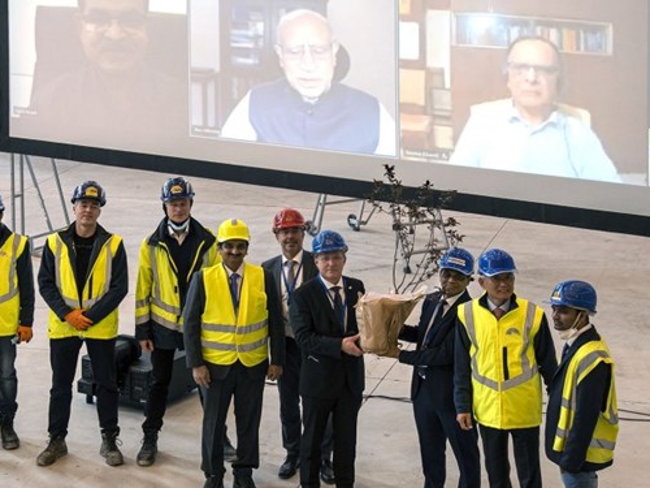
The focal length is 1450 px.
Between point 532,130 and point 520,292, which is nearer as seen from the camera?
point 532,130

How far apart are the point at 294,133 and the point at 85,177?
6.51 m

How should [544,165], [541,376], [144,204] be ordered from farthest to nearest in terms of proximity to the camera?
[144,204] → [544,165] → [541,376]

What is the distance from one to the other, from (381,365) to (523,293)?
217cm

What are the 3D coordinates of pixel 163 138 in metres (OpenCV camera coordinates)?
(-1.34, -0.87, 11.95)

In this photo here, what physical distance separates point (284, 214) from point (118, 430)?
1838 millimetres

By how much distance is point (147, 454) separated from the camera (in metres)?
8.77

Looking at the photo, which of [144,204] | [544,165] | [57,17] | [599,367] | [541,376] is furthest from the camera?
[144,204]

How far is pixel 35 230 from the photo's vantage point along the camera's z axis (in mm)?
14421

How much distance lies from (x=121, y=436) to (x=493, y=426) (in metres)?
2.84

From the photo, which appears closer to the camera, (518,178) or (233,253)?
(233,253)

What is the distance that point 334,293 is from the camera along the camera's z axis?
7.90m

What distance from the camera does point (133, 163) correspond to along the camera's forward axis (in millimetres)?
12088

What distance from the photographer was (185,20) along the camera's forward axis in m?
11.6

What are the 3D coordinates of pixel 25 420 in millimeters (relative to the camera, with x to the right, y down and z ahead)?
(-1961, 1157, 9497)

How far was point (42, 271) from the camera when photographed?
28.7ft

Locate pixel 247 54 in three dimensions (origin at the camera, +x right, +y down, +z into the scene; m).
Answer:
(-0.61, -1.50, 11.42)

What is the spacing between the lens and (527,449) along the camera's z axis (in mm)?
7431

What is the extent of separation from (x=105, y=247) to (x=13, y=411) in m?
1.22

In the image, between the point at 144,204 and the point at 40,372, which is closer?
the point at 40,372

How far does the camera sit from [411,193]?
1056 cm

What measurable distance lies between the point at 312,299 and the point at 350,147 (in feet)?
10.6

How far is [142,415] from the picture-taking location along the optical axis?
9.61 metres
